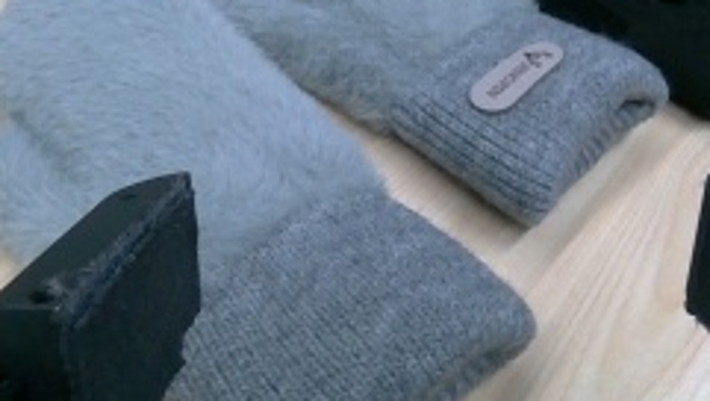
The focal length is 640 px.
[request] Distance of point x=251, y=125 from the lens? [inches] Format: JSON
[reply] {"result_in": 7.6}
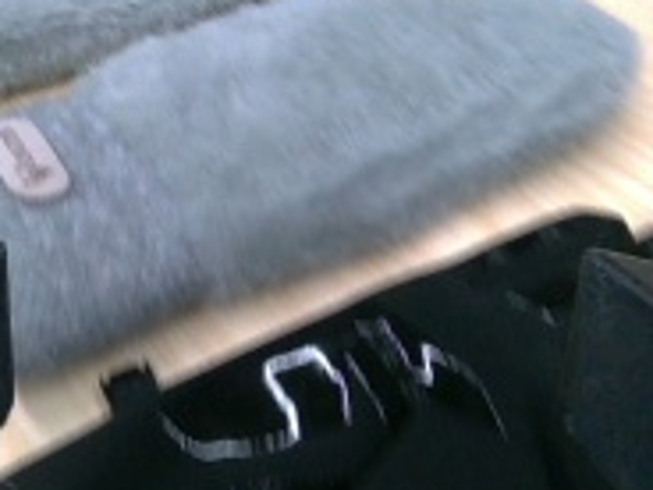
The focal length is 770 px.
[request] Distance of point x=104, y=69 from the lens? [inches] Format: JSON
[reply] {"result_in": 8.7}
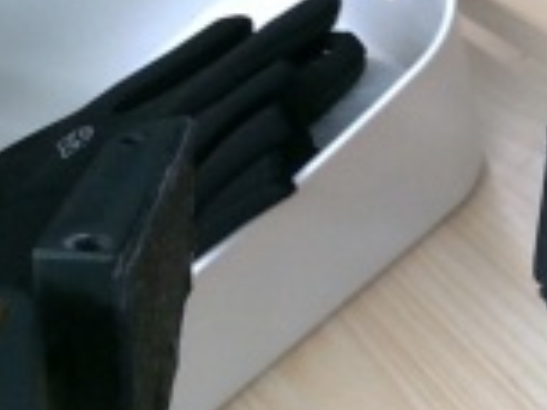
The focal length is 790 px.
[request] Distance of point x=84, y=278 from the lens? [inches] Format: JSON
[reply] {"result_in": 2.8}
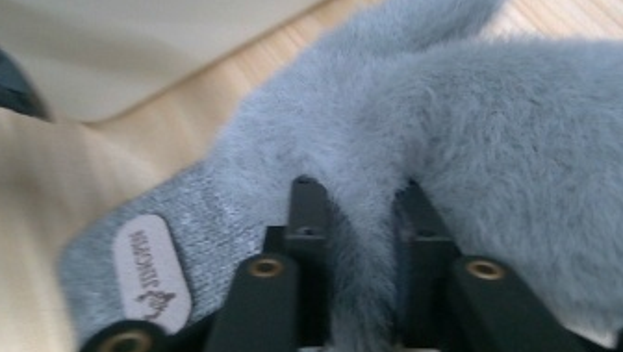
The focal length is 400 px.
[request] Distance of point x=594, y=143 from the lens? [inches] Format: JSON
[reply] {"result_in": 3.1}
